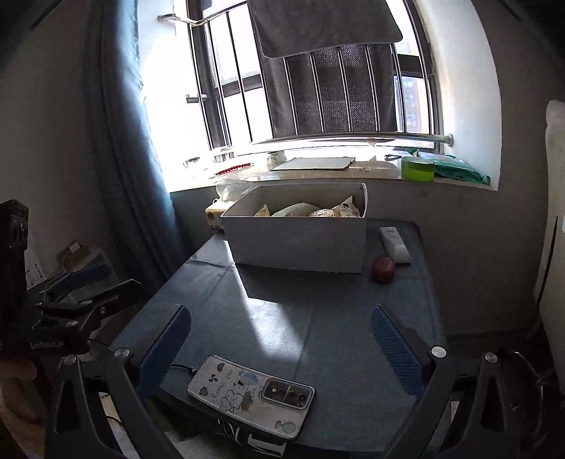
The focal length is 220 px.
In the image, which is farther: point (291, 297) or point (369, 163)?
point (369, 163)

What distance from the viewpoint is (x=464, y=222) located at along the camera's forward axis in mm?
466

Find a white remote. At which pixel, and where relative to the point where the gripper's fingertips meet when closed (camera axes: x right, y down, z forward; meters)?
(396, 244), offset (0.245, -0.036, 0.279)

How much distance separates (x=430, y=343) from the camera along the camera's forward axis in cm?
23.5

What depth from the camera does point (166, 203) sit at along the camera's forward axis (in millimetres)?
729

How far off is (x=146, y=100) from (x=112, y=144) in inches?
8.02

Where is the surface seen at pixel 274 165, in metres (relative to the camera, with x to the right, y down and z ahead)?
(-0.017, -0.320, 0.837)

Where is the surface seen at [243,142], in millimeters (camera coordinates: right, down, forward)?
(-183, -541, 1056)

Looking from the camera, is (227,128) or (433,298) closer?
(433,298)

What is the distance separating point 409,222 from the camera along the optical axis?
0.533 metres

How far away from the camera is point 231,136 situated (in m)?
1.056

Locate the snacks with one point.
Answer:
(311, 210)

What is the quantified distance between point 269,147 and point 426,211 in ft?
2.594

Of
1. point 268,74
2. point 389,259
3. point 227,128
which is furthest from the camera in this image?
point 227,128

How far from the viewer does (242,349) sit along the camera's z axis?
0.970 feet

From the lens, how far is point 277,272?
444mm

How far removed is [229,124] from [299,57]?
1.703 ft

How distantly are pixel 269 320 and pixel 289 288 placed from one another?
0.080 meters

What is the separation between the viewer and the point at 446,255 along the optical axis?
0.539 metres
